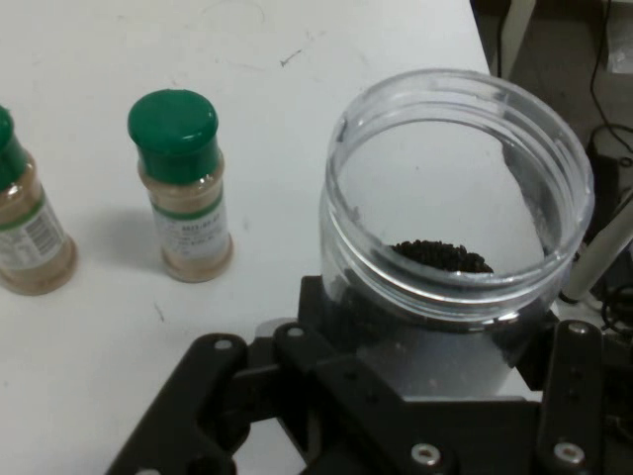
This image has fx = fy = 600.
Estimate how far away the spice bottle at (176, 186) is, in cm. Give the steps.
Actual size ≈ 3.2 cm
Opposite edges: (148, 191), (222, 179)
Size in pixels = √((222 - 148)² + (191 - 179)²) = 75 px
Depth = focal length · actual size / size in pixels = 600 · 3.2 / 75 = 25.6 cm
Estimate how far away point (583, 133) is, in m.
1.154
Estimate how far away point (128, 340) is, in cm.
29.6
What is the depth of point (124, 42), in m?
0.425
